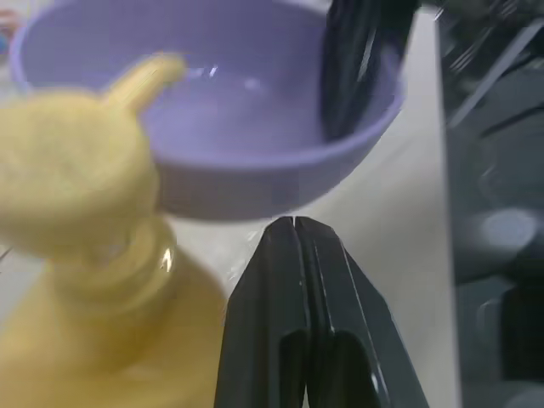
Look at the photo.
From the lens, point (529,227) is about 46 cm away.
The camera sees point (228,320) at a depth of 6 cm.
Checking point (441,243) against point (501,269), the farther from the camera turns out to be point (501,269).
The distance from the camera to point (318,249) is 7 cm.
